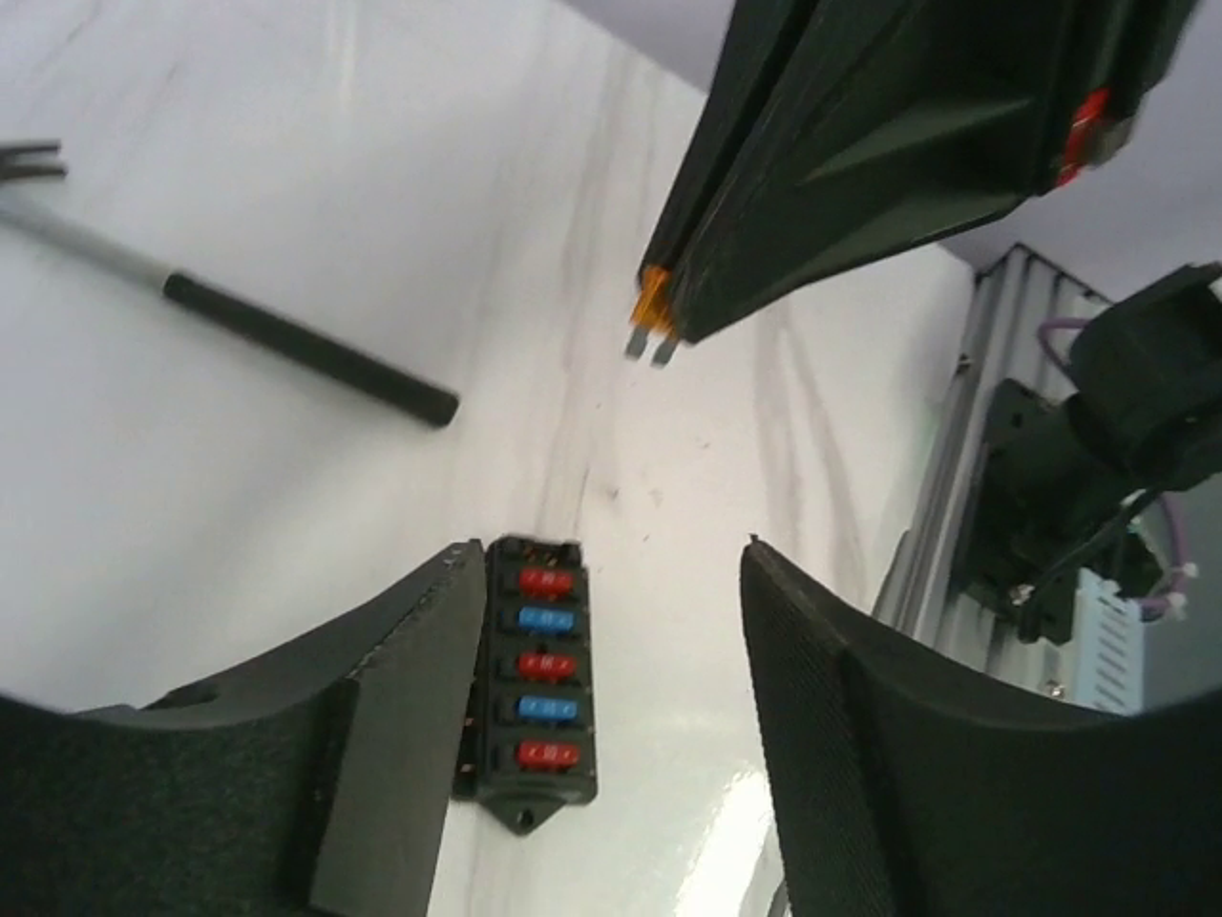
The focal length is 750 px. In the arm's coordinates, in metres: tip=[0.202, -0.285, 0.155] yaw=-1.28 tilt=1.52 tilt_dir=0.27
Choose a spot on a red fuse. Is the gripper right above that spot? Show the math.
Red fuse: pixel (537, 755)
Spot straight below the gripper: (446, 749)
Offset right in the image ≈ 0.025 m
Offset up in the image ≈ -0.007 m
Image right, in the arm's axes = (cos(yaw), sin(yaw)) = (cos(-1.28), sin(-1.28)) = (0.287, -0.958)
Image up, in the arm's axes = (-sin(yaw), cos(yaw)) = (0.958, 0.287)
Move = offset right × image right + offset up × image up = 0.025 × (0.287, -0.958) + (-0.007) × (0.958, 0.287) = (0.000, -0.026) m
Target = tip + move = (0.202, -0.285) + (0.000, -0.026) = (0.202, -0.311) m
Distance to move = √(0.000² + (-0.026)²) = 0.026 m
Lined up (within 0.02 m)? 0.026 ≥ 0.02, so no
